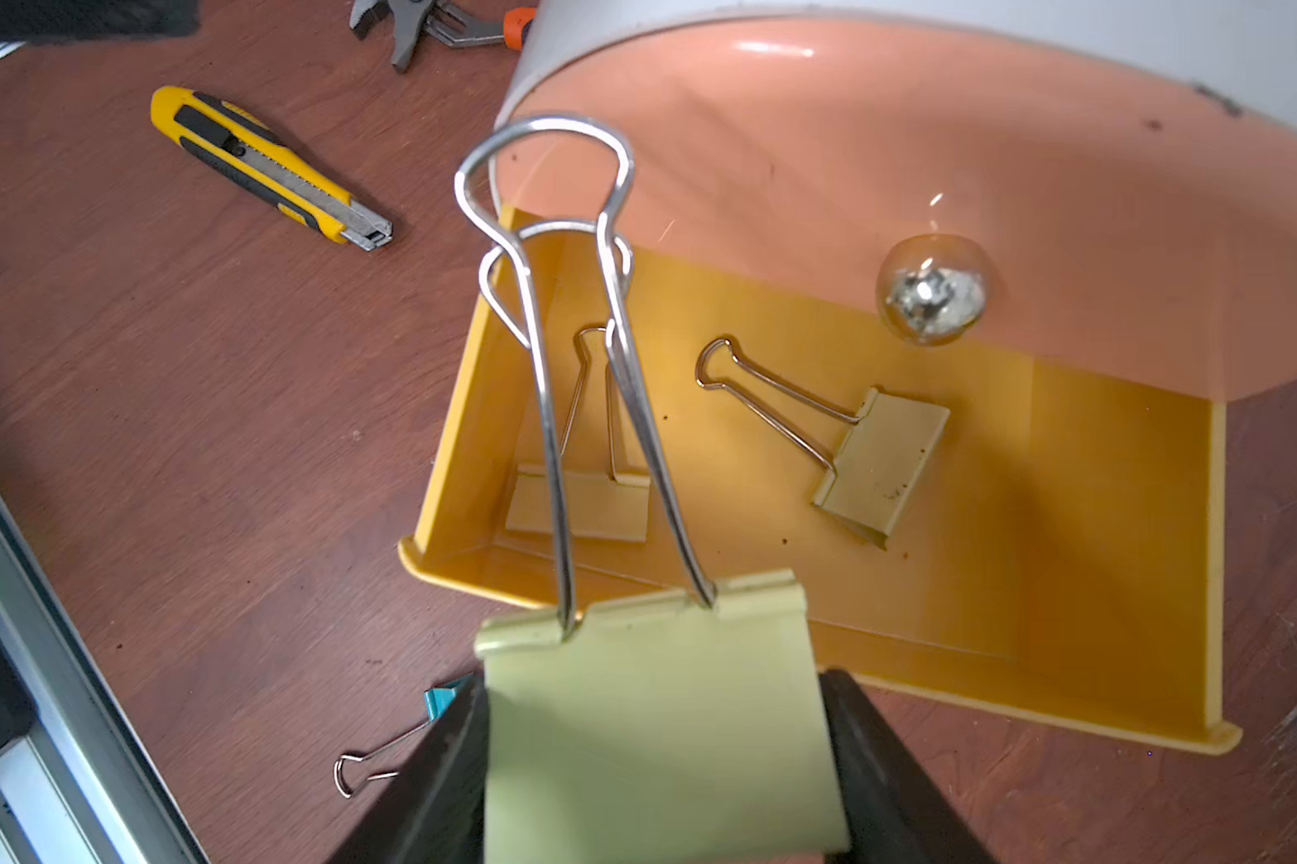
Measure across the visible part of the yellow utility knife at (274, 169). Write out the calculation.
Real size ≈ 14.8 cm
Edge pixels: (156, 91), (385, 243)
Size in the image = √((385 − 156)² + (243 − 91)²) = 275 px
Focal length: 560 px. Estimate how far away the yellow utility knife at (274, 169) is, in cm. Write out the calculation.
Depth = focal length × real size / size in the image = 560 × 14.8 / 275 = 30.1 cm
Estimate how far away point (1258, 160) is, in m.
0.081
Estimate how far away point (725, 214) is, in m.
0.122
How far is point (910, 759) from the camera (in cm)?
7.4
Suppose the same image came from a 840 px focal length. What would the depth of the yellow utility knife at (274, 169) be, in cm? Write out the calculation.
Depth = focal length × real size / size in the image = 840 × 14.8 / 275 = 45.2 cm
